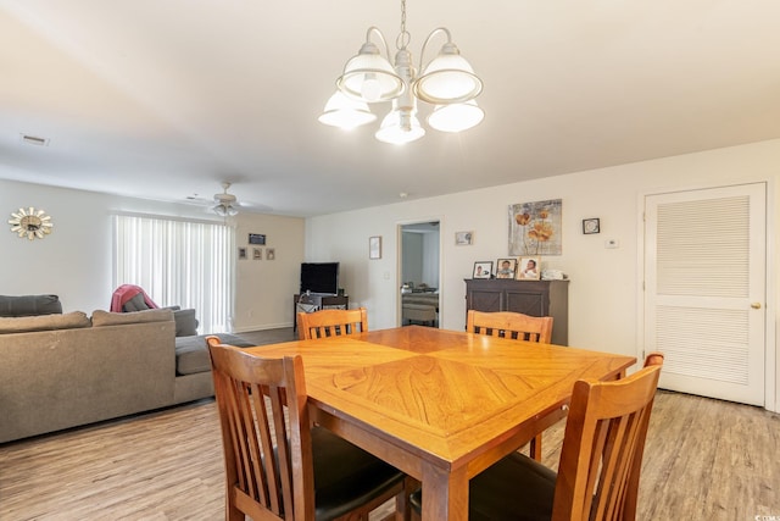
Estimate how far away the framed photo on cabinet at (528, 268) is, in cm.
409.8
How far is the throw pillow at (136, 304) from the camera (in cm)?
389.1
